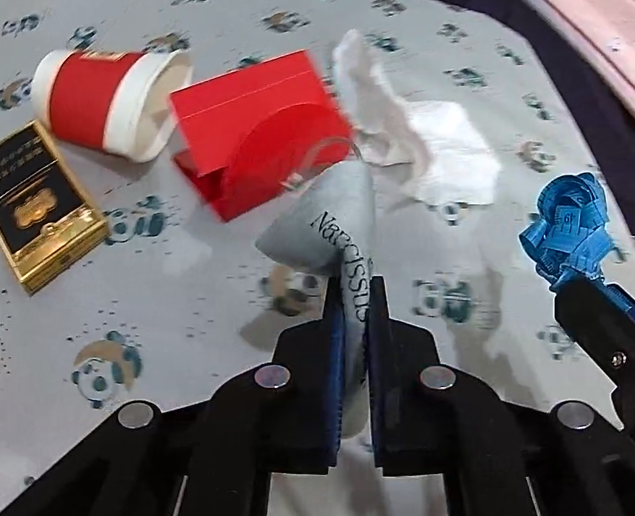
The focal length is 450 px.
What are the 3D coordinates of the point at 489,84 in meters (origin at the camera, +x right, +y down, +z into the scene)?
(0.149, -0.147, 0.342)

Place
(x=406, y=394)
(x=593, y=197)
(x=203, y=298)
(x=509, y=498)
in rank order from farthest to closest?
(x=203, y=298) → (x=593, y=197) → (x=406, y=394) → (x=509, y=498)

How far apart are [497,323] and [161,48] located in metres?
0.288

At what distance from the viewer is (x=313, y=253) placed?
12.0cm

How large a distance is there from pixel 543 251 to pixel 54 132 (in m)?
0.255

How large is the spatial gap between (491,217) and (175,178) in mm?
193

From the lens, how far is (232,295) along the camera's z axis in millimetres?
212

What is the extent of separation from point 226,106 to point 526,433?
0.197 metres

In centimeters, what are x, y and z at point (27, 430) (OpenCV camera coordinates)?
(-12.9, 8.3, 15.8)

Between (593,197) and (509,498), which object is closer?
(509,498)

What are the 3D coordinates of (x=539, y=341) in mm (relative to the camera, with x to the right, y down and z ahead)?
(124, 52, 230)

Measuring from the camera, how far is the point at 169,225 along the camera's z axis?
8.69 inches

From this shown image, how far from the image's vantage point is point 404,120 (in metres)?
0.240

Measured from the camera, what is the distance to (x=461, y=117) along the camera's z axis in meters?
0.277

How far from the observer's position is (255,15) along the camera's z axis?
12.64 inches

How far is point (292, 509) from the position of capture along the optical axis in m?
0.170

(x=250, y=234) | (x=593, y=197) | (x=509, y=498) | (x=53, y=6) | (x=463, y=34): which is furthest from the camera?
(x=463, y=34)

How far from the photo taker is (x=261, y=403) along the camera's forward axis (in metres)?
0.077

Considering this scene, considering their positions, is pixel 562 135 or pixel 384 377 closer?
pixel 384 377

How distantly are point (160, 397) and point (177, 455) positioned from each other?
0.394 feet

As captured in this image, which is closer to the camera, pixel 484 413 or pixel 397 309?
pixel 484 413

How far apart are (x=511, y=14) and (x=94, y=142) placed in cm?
67.4

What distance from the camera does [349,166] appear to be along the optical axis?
5.07 inches
